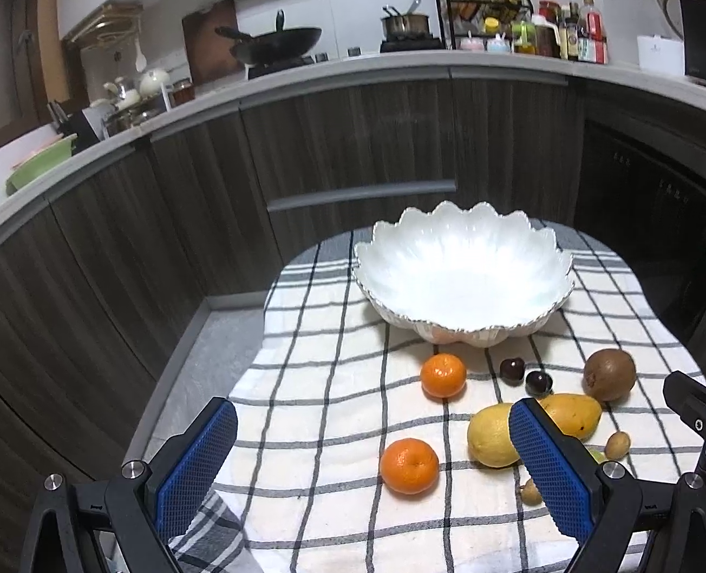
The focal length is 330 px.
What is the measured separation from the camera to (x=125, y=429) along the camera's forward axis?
2.411ft

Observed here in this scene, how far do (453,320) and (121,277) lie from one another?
0.925 m

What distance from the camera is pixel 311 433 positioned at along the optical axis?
0.309m

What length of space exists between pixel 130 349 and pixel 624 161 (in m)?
1.442

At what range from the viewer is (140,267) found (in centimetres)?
91.3

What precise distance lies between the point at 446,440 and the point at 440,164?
82.0 cm

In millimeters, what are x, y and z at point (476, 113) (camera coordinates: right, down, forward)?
(334, -490, 796)

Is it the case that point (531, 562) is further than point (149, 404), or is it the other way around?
point (149, 404)

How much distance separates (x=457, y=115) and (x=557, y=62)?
0.354 meters

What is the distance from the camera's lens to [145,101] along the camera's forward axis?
44.46 inches

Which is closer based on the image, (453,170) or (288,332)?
(288,332)

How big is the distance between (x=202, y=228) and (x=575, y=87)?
1.295m

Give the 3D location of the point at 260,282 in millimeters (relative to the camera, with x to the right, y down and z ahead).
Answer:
(-349, -16, 1220)

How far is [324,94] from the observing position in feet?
2.649

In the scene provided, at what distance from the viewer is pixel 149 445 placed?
32.60 inches

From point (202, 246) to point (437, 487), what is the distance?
3.724 feet

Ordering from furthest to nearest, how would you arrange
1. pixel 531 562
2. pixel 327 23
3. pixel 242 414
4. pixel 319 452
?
pixel 327 23 > pixel 242 414 > pixel 319 452 > pixel 531 562

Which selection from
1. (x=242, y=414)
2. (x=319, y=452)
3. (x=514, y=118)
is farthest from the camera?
(x=514, y=118)

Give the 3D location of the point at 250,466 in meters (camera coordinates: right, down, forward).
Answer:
(-0.104, 0.176, 0.284)

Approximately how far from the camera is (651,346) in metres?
0.295

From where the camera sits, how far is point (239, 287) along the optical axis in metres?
1.239

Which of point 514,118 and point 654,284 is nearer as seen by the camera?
point 654,284

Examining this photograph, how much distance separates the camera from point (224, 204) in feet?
3.370
